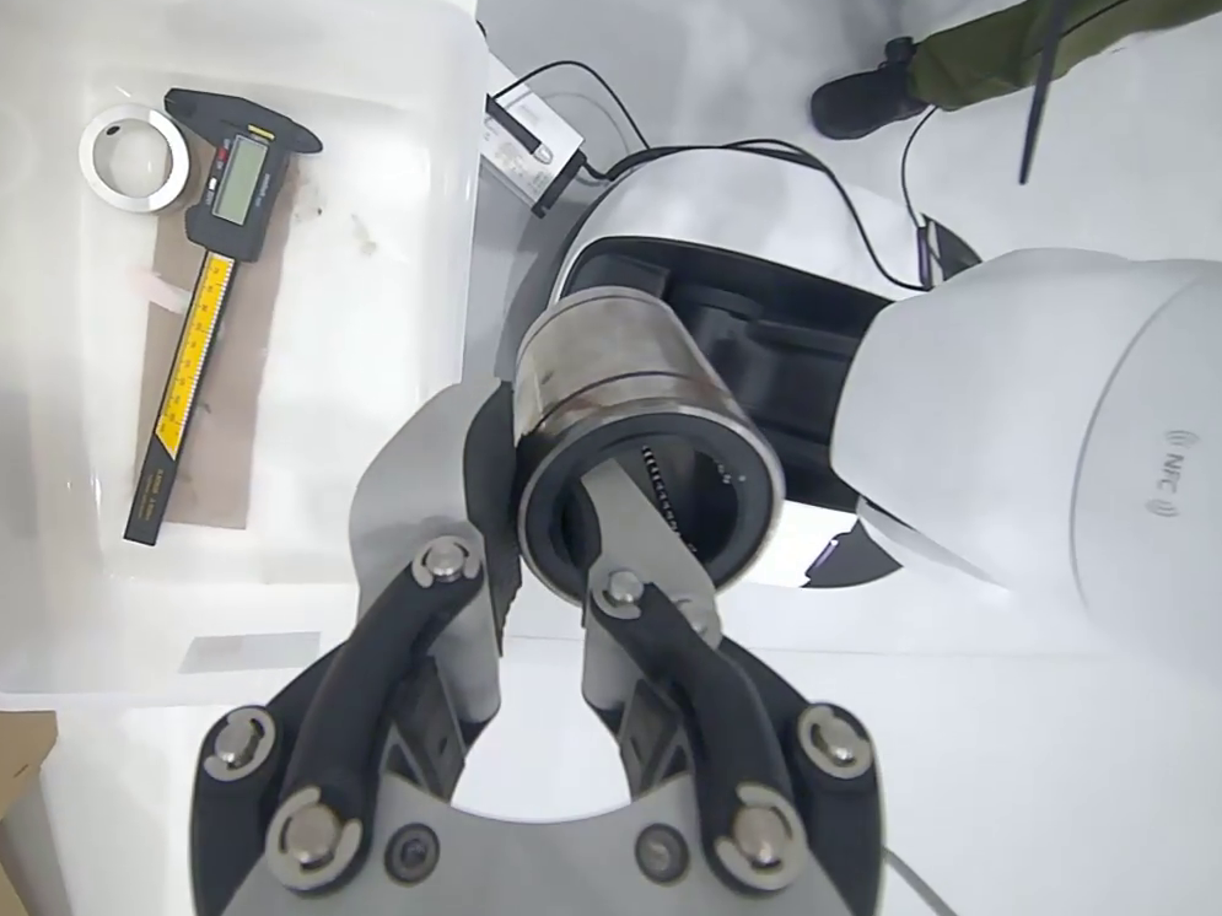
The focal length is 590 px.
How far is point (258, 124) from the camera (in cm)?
28.2
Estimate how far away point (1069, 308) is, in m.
0.308
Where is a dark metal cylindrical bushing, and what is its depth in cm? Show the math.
Pixel: (613, 377)
Edges: (519, 452), (753, 426)
Size in the image = sqrt((753 - 519)^2 + (452 - 426)^2) = 235 px
True size: about 4.8 cm
Distance from the camera = focal length * true size / size in the image = 590 * 4.8 / 235 = 12.1 cm
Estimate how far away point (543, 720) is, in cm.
125.6
